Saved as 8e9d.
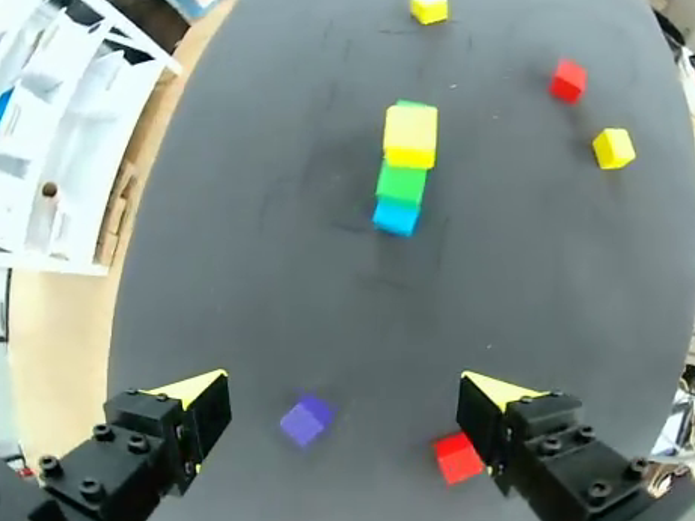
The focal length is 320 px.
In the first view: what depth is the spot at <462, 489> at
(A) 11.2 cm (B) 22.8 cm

(B)

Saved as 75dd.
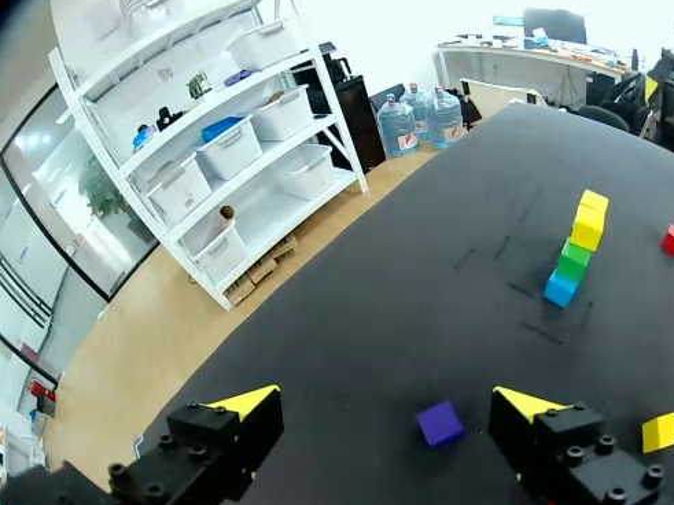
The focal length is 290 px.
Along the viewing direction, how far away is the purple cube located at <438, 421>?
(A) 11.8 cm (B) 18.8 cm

(B)

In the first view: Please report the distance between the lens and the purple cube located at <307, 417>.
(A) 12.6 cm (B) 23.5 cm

(B)

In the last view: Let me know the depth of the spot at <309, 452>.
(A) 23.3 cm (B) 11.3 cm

(A)

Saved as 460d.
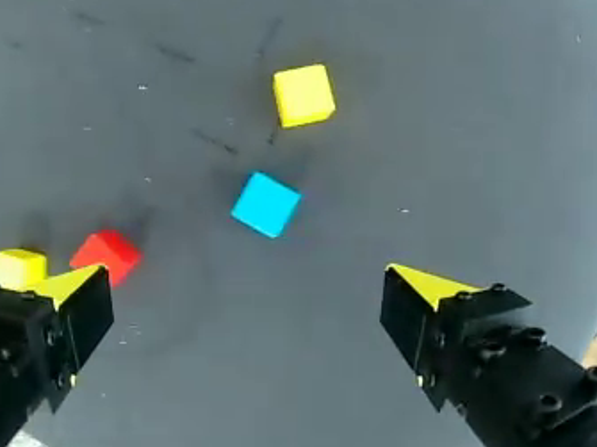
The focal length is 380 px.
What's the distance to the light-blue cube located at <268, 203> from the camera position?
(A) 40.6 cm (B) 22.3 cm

(B)

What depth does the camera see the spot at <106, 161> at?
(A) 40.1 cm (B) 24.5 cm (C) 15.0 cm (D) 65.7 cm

(B)

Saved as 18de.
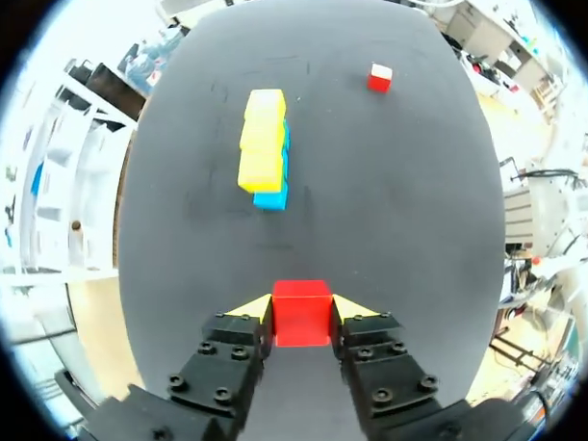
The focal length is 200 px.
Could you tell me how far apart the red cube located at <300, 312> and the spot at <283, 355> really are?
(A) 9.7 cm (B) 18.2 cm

(B)

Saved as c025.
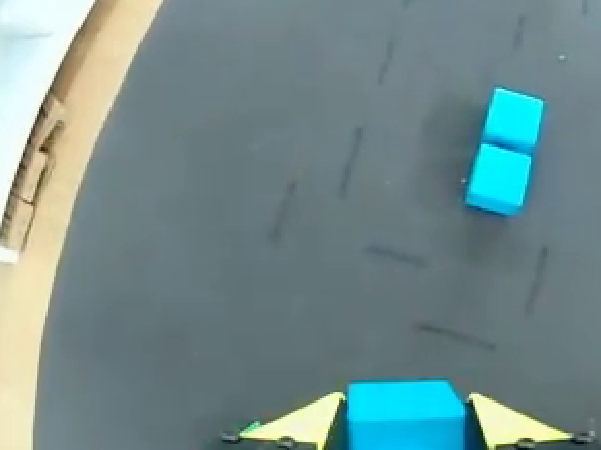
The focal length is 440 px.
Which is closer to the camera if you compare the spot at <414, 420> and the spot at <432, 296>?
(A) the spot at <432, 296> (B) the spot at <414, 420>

(B)

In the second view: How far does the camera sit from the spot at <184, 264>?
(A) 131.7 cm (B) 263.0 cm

(A)

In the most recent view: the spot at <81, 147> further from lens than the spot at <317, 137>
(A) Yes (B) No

(A)

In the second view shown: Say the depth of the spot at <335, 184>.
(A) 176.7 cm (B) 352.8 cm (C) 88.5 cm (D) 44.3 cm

(A)

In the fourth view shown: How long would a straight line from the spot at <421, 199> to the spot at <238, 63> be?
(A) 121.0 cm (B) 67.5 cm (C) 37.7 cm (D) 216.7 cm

(C)

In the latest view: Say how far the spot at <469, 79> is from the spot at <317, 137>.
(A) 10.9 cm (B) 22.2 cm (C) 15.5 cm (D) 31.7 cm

(A)

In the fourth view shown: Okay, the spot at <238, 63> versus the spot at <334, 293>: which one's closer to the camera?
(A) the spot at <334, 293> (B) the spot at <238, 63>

(A)

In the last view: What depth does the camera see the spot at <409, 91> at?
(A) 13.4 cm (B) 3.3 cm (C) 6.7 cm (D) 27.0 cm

(D)

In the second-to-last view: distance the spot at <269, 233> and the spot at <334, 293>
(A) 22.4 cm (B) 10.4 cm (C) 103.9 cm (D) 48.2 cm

(B)

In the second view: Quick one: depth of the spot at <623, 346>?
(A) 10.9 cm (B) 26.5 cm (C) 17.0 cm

(C)

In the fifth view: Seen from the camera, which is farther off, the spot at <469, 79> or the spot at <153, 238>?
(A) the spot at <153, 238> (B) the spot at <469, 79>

(A)

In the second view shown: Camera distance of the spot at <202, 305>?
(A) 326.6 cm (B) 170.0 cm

(B)

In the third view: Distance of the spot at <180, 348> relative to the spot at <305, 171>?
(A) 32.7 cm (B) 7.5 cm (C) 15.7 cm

(C)

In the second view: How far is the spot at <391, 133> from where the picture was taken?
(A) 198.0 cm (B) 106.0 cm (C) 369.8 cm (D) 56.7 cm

(A)

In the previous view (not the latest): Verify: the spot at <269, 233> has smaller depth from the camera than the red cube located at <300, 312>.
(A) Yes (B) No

(B)

